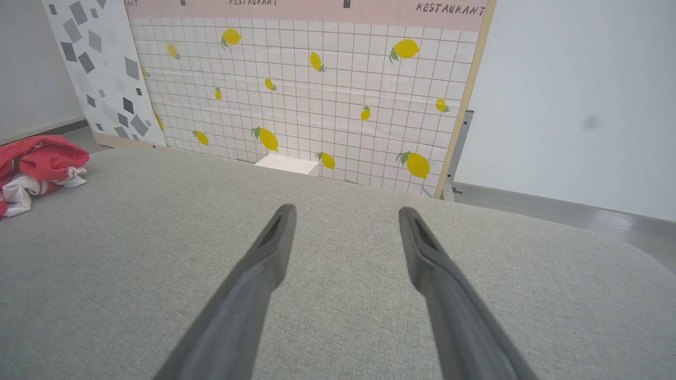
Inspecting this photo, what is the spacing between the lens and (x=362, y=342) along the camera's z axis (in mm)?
224

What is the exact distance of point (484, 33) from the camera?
26.84 inches

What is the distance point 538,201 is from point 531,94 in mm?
433

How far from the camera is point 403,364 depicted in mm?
210

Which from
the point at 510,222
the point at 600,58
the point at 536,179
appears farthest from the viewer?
the point at 536,179

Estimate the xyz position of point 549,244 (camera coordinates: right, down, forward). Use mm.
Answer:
(294, 77, 355)

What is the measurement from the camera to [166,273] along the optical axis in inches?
10.65

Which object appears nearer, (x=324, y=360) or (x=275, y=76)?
(x=324, y=360)

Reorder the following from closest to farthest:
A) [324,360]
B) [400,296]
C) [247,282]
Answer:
[247,282], [324,360], [400,296]

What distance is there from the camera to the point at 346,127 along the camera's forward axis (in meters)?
0.928

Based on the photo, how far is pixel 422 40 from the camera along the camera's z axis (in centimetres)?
73.2

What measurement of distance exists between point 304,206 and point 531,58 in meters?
0.897

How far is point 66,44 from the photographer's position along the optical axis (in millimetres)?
1109

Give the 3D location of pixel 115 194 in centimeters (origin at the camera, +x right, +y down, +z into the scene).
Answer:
(-34.3, 0.8, 39.1)

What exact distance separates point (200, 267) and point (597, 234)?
56.4cm

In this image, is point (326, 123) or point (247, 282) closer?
point (247, 282)

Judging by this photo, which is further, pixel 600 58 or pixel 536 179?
pixel 536 179

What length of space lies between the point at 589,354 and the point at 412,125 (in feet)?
2.390

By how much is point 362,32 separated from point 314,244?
2.309ft

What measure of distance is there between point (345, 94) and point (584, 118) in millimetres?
801

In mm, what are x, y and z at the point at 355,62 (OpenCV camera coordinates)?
(55, -398, 812)

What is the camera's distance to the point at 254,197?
1.318 ft

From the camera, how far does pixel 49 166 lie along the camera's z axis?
1.204 feet
